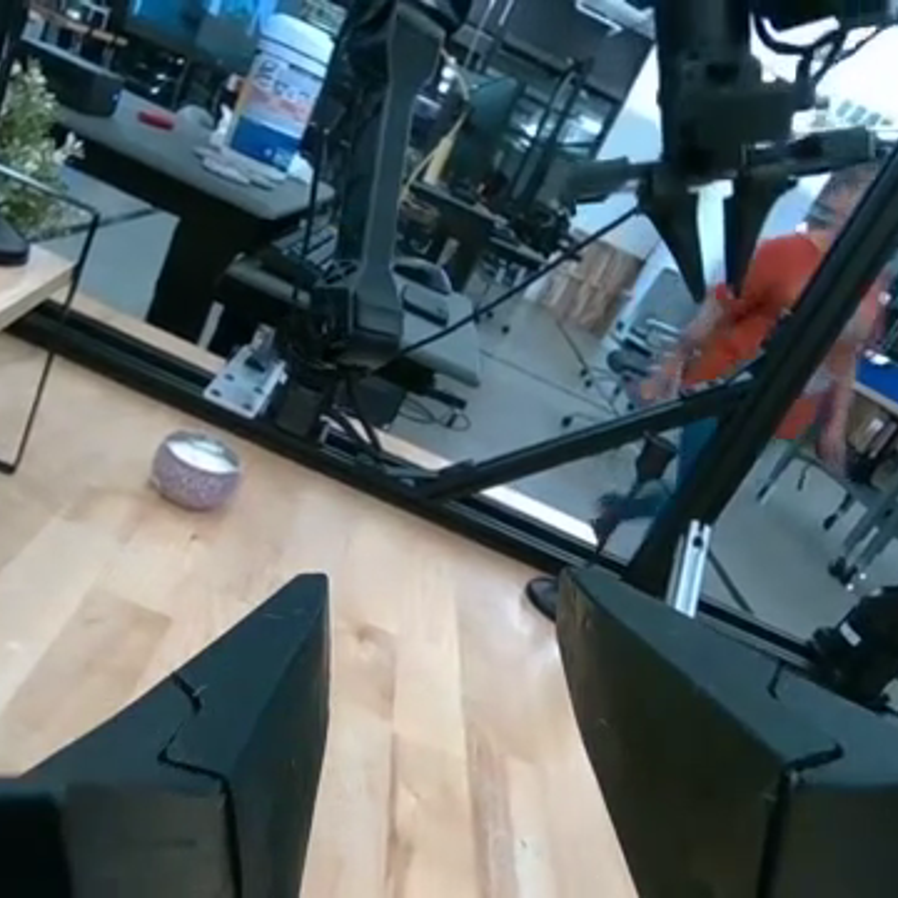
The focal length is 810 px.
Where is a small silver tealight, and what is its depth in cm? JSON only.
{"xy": [193, 462], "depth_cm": 56.6}
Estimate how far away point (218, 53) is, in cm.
112.1
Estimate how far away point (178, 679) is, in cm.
7.4
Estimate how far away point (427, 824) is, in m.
0.40
